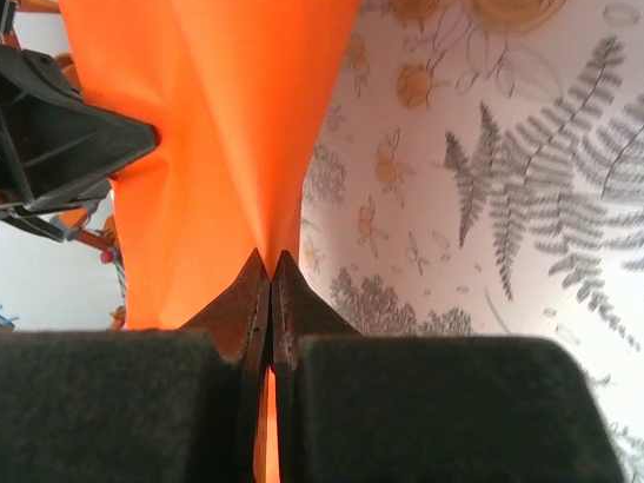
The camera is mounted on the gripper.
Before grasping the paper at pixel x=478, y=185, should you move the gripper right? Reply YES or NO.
YES.
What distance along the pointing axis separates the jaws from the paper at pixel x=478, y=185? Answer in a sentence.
The along-axis distance from the fingertips to the paper at pixel x=478, y=185 works out to 4.1 centimeters.
